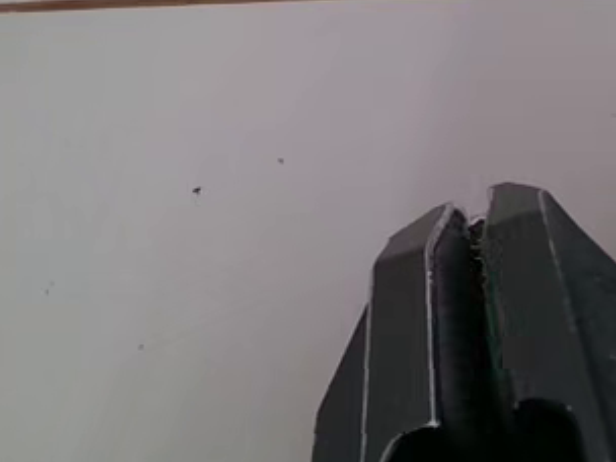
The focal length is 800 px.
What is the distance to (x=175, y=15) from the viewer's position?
0.186 meters

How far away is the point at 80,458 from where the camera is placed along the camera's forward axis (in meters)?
0.132

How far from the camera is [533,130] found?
0.416 feet

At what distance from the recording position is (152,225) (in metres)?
0.153

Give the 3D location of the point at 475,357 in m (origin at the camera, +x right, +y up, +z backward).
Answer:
(0.015, -0.012, -0.072)

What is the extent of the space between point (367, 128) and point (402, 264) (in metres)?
0.062

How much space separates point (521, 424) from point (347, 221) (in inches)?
2.87

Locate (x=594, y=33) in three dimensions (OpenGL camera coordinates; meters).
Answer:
(0.050, 0.034, -0.132)

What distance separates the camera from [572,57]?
13.2cm

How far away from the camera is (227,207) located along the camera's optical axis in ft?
0.481

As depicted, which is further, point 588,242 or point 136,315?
point 136,315

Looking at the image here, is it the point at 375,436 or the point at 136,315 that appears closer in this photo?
the point at 375,436

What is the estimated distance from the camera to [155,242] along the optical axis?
0.150 meters

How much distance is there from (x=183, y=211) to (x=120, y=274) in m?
0.016

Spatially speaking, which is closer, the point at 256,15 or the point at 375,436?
the point at 375,436

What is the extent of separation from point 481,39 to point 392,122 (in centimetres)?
2.3

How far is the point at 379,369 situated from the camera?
7.3cm

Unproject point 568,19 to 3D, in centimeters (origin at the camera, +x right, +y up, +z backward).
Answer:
(4.6, 3.8, -13.6)

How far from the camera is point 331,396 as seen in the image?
0.076 m

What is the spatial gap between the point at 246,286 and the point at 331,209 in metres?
0.019
